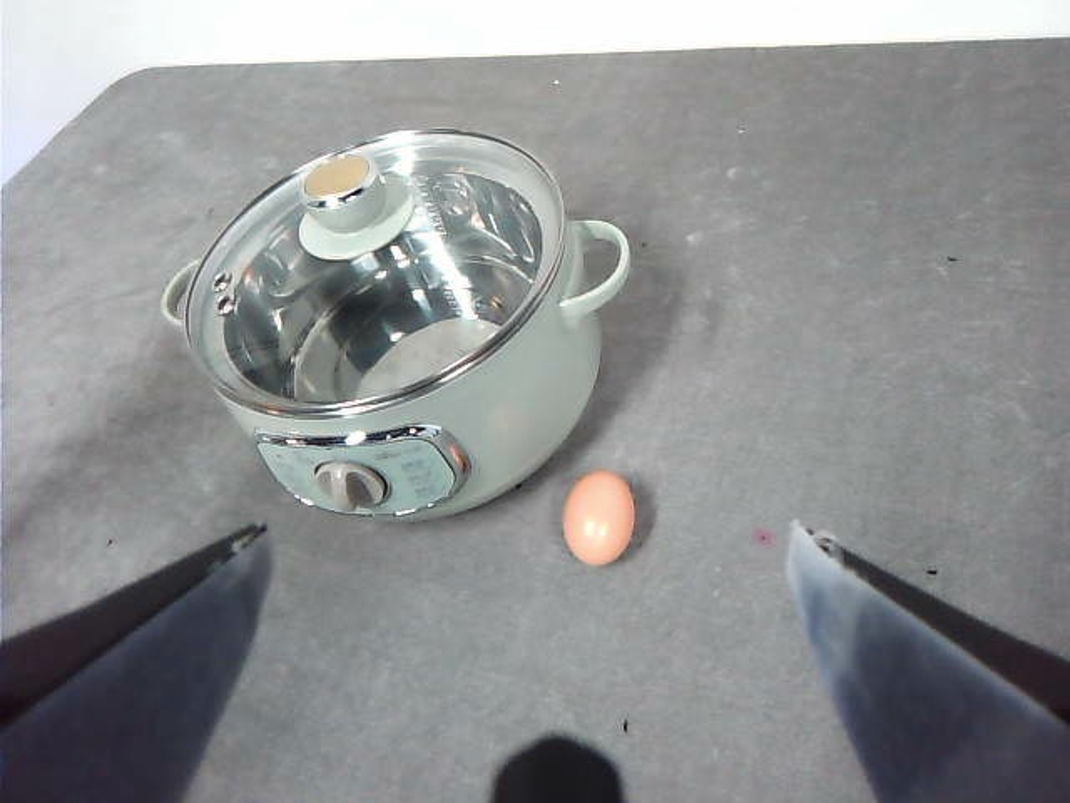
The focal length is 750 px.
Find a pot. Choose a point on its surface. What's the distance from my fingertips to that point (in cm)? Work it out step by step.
Where the fingertips would meet: at (547, 544), depth: about 13.4 cm
Pot: at (417, 402), depth: about 39.1 cm
Forward = object depth - fingertip depth = 39.1 - 13.4 = 25.7 cm
Right of the fingertips: about -6.8 cm
Down from the fingertips: about -2.4 cm
Distance = sqrt(forward^2 + right^2 + down^2) = sqrt(25.7^2 + (-6.8)^2 + (-2.4)^2) = 26.7 cm
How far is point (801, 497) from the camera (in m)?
0.45
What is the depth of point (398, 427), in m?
0.40
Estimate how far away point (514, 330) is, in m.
0.40
